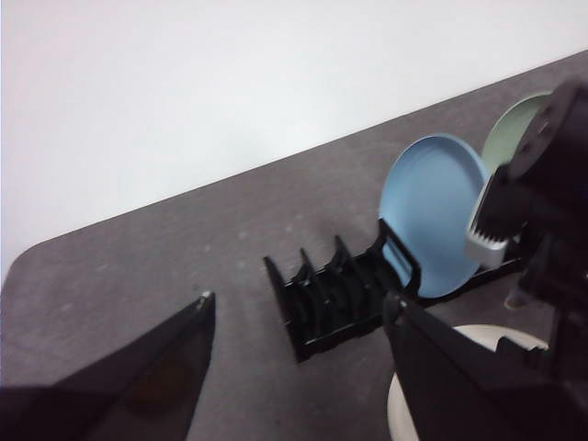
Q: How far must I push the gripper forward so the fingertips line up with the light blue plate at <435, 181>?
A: 40.8 cm
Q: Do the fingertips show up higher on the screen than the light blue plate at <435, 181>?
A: No
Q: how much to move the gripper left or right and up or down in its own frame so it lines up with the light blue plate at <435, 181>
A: Right 17.4 cm, down 6.9 cm
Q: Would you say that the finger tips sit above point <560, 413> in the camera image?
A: Yes
